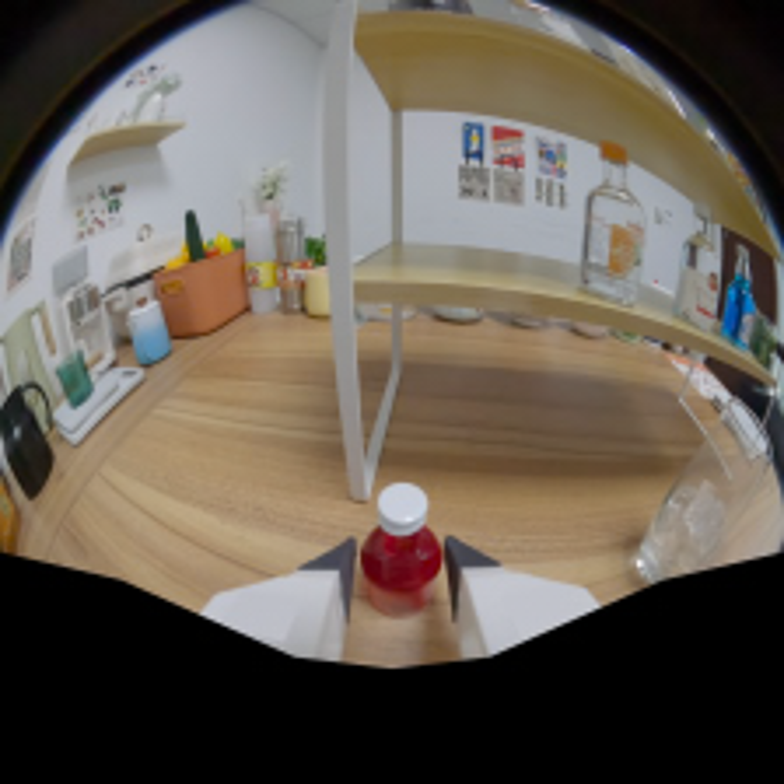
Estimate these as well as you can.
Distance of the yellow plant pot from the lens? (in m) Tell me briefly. The z-distance from the camera to the yellow plant pot is 0.520 metres.
